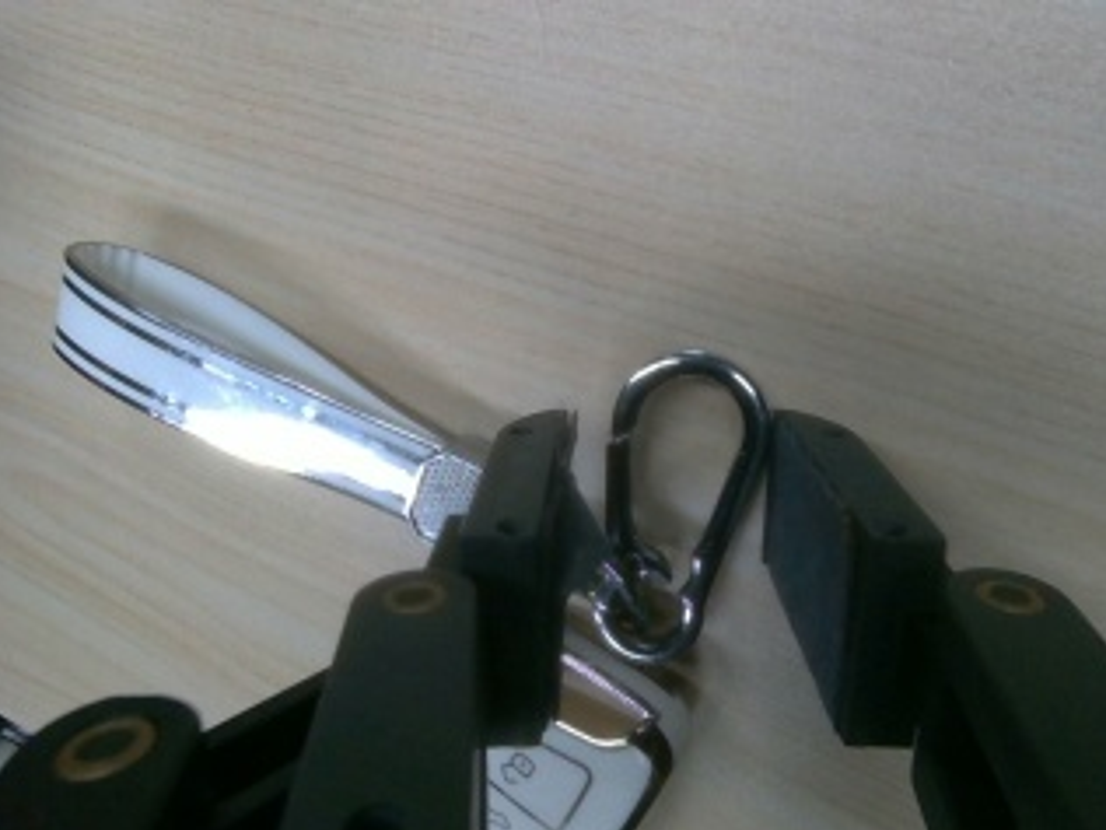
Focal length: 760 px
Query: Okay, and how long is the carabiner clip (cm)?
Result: 4.6 centimeters
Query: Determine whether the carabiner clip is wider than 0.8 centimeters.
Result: yes
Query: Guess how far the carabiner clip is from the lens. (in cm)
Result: 10.8 centimeters
